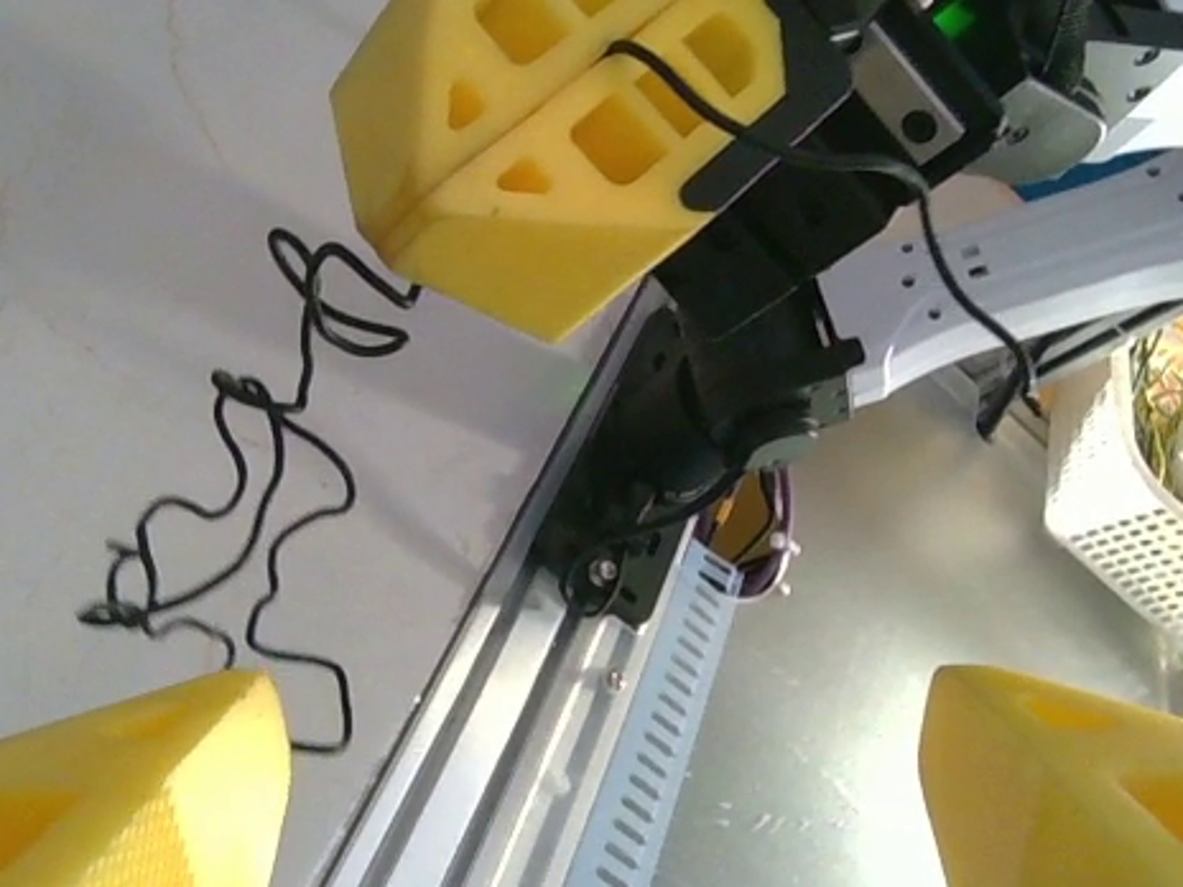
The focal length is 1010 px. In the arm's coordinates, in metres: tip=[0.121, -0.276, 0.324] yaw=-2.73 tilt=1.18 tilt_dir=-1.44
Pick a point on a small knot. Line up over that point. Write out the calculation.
Small knot: pixel (116, 615)
Spot straight below the gripper: below the picture
Offset right in the picture ≈ -0.005 m
Offset up in the picture ≈ 0.111 m
Picture right, in the arm's axes = (cos(yaw), sin(yaw)) = (cos(-2.73), sin(-2.73)) = (-0.916, -0.400)
Picture up, in the arm's axes = (-sin(yaw), cos(yaw)) = (0.400, -0.916)
Move = offset right × picture right + offset up × picture up = -0.005 × (-0.916, -0.400) + 0.111 × (0.400, -0.916) = (0.049, -0.100) m
New position = tip + move = (0.121, -0.276) + (0.049, -0.100) = (0.170, -0.376) m
Distance to move = √(0.049² + (-0.100)²) = 0.111 m
Lined up to begin with (within 0.02 m)? 0.111 ≥ 0.02, so no
